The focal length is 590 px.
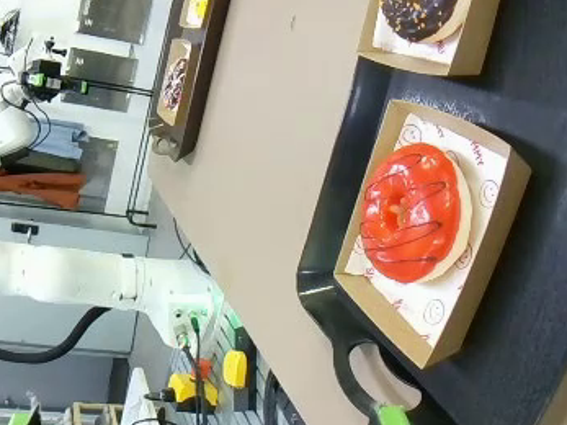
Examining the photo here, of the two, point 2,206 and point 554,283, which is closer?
point 554,283

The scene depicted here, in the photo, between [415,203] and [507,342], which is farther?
[415,203]

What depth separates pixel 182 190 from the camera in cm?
99.0

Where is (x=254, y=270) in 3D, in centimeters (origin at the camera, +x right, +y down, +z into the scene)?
(-3.4, 6.7, 68.8)

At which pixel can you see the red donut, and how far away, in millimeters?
[407,213], 376 millimeters

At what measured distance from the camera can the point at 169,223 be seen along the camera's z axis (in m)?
4.25

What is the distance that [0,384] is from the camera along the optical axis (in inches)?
178.62

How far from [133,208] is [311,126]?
14.048 ft

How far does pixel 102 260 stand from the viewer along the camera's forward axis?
3.640ft

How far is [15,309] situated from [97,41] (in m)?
2.18

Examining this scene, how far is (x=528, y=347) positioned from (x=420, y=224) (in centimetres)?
10.1

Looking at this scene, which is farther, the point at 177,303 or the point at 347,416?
the point at 177,303

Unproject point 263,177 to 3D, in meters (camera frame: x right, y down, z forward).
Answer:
(-0.022, -0.041, 0.694)

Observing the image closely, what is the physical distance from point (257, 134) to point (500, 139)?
41.0 cm

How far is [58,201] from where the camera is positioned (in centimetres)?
433.6

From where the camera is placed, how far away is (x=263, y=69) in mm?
741

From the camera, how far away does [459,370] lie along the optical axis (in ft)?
1.20

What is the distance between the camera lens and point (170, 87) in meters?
1.04
